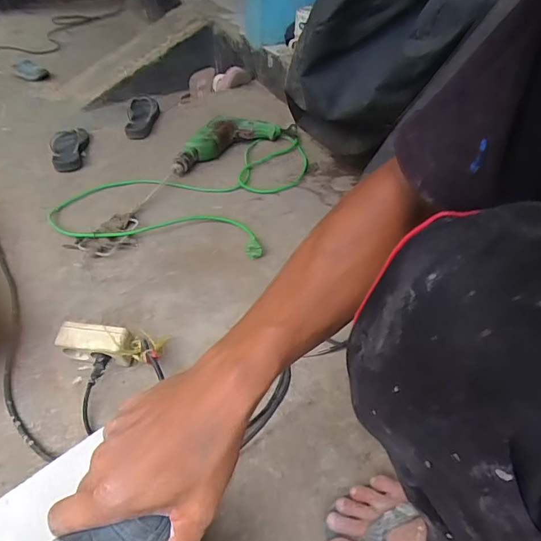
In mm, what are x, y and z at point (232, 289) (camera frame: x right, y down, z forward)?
(-66, 32, 772)

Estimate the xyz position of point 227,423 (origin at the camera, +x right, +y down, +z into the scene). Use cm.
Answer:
(-2.8, 10.0, 29.2)

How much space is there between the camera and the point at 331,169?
41.49 inches

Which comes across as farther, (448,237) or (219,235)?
(219,235)

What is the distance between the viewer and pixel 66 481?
450 millimetres

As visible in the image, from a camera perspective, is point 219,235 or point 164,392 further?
point 219,235

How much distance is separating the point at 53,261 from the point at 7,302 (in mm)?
115

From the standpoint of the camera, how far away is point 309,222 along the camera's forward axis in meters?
0.908

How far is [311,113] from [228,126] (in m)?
0.314

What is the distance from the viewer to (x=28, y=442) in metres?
0.574

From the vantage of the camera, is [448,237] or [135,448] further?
[135,448]

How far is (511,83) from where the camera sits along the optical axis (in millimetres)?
251

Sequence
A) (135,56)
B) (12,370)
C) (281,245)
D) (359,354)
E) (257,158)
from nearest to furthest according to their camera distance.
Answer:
1. (359,354)
2. (12,370)
3. (281,245)
4. (257,158)
5. (135,56)

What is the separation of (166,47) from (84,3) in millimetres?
892

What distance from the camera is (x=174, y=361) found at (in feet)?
2.197

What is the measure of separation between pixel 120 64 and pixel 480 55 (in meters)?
1.525

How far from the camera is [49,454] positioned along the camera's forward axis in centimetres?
56.8

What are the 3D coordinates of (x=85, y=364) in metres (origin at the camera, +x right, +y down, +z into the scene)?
(-0.273, 0.138, 0.653)

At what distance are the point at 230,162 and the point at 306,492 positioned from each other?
0.776 meters

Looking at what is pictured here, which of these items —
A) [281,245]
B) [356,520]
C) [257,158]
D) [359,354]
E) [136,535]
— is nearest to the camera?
[359,354]

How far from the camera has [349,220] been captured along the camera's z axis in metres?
0.354

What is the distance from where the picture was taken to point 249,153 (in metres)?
1.082

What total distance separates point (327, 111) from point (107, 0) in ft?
6.394
